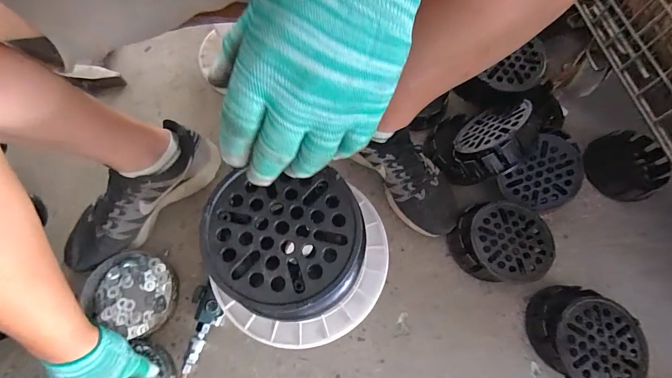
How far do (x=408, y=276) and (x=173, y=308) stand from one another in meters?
0.381

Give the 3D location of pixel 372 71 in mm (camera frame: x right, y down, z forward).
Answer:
(20, -64, 196)

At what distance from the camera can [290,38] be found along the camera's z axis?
178 mm

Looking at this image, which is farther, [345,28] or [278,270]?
[278,270]

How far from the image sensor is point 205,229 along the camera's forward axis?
1.016ft

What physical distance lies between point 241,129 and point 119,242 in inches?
18.70

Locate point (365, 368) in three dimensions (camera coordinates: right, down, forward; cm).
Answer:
(4.5, 27.2, 55.1)

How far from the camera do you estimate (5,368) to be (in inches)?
21.22

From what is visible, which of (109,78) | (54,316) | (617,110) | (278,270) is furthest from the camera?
(109,78)

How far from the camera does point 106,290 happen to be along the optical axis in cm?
57.8

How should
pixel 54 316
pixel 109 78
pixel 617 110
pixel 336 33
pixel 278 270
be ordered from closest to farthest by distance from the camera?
pixel 336 33
pixel 278 270
pixel 54 316
pixel 617 110
pixel 109 78

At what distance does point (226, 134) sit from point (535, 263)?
1.789ft

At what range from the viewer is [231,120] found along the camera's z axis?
8.05 inches

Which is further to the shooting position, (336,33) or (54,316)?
(54,316)

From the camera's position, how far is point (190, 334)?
554mm

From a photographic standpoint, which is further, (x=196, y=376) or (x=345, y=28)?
(x=196, y=376)

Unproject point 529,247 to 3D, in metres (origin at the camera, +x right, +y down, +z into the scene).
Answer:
(0.312, 0.094, 0.579)

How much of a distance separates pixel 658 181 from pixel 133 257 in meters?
0.911

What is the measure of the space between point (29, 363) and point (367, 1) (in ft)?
2.263

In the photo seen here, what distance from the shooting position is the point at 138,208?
56.5 cm

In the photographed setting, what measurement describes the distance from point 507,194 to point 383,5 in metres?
0.521

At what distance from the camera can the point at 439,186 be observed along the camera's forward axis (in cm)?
61.5

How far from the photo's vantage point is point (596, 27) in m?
0.578
